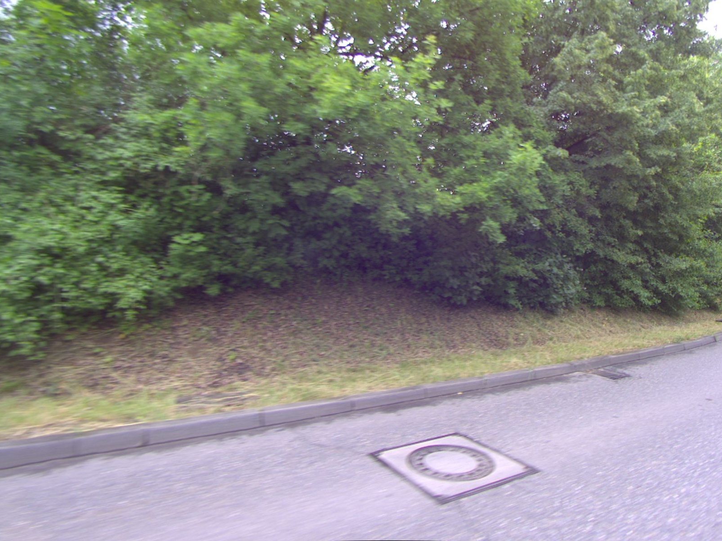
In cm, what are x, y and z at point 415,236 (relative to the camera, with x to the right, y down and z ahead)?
(121, -70, 962)

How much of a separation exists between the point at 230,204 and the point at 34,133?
2655 millimetres

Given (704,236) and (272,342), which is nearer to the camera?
(272,342)

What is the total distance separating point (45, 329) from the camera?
5.50 m

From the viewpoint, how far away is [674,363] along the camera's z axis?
7346 mm

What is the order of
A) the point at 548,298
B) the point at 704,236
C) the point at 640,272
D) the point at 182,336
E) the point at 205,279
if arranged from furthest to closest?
the point at 704,236, the point at 640,272, the point at 548,298, the point at 205,279, the point at 182,336

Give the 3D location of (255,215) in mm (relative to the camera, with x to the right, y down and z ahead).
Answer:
(-1677, -845, 7235)

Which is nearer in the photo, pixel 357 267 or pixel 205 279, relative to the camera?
pixel 205 279

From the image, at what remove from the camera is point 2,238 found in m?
5.43

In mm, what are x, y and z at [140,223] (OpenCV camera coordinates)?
(-2999, -615, 6317)

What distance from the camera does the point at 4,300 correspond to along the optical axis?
16.4ft

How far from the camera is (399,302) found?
8378mm

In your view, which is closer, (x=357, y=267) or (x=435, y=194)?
(x=435, y=194)

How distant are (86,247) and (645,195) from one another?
14360mm

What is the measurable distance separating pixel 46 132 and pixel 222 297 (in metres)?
3.29

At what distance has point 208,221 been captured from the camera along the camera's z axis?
7.08m

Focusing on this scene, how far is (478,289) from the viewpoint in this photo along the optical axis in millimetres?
9053

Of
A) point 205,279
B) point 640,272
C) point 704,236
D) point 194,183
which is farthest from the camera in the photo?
point 704,236

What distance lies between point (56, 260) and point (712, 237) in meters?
18.3

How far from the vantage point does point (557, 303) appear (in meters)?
9.79

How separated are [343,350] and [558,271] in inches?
204

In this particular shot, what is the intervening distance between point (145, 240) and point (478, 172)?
4986 millimetres

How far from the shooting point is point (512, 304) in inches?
386
